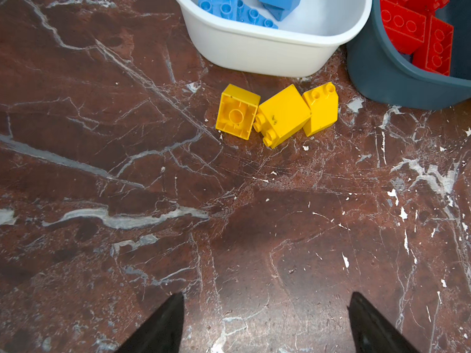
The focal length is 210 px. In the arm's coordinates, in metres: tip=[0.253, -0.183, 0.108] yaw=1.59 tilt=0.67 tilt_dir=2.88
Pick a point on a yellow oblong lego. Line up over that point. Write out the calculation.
Yellow oblong lego: at (320, 98)
Going straight down, the gripper lands at: (242, 264)
Gap right in the image ≈ 0.064 m
Gap up in the image ≈ 0.139 m
Image right, in the arm's axes = (cos(yaw), sin(yaw)) = (cos(1.59), sin(1.59)) = (-0.019, 1.000)
Image up, in the arm's axes = (-sin(yaw), cos(yaw)) = (-1.000, -0.019)
Move = gap right × image right + gap up × image up = 0.064 × (-0.019, 1.000) + 0.139 × (-1.000, -0.019) = (-0.140, 0.061) m
Target = tip + move = (0.253, -0.183) + (-0.140, 0.061) = (0.113, -0.122) m
Length of the move = √((-0.140)² + 0.061²) = 0.153 m
Lined up already (within 0.02 m)? 0.153 ≥ 0.02, so no
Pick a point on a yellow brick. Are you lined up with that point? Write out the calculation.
Yellow brick: at (284, 112)
Going straight down, the gripper lands at: (242, 264)
Gap right in the image ≈ 0.030 m
Gap up in the image ≈ 0.122 m
Image right, in the arm's axes = (cos(yaw), sin(yaw)) = (cos(1.59), sin(1.59)) = (-0.019, 1.000)
Image up, in the arm's axes = (-sin(yaw), cos(yaw)) = (-1.000, -0.019)
Move = gap right × image right + gap up × image up = 0.030 × (-0.019, 1.000) + 0.122 × (-1.000, -0.019) = (-0.123, 0.028) m
Target = tip + move = (0.253, -0.183) + (-0.123, 0.028) = (0.130, -0.155) m
Length of the move = √((-0.123)² + 0.028²) = 0.126 m
Lined up (within 0.02 m)? 0.126 ≥ 0.02, so no
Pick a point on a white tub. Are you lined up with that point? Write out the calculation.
White tub: at (290, 51)
Going straight down, the gripper lands at: (242, 264)
Gap right in the image ≈ 0.030 m
Gap up in the image ≈ 0.161 m
Image right, in the arm's axes = (cos(yaw), sin(yaw)) = (cos(1.59), sin(1.59)) = (-0.019, 1.000)
Image up, in the arm's axes = (-sin(yaw), cos(yaw)) = (-1.000, -0.019)
Move = gap right × image right + gap up × image up = 0.030 × (-0.019, 1.000) + 0.161 × (-1.000, -0.019) = (-0.162, 0.027) m
Target = tip + move = (0.253, -0.183) + (-0.162, 0.027) = (0.091, -0.156) m
Length of the move = √((-0.162)² + 0.027²) = 0.164 m
Lined up (within 0.02 m)? 0.164 ≥ 0.02, so no
